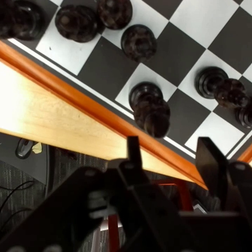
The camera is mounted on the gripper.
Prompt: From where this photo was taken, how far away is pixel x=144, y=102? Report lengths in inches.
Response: 7.1 inches

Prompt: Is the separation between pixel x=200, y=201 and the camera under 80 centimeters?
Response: nope

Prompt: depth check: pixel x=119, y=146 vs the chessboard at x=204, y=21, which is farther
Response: pixel x=119, y=146

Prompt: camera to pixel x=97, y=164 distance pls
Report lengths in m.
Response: 1.335 meters

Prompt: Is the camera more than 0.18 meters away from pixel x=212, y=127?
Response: yep

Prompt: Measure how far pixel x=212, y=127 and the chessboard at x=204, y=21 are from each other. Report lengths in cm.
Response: 9.5 centimeters

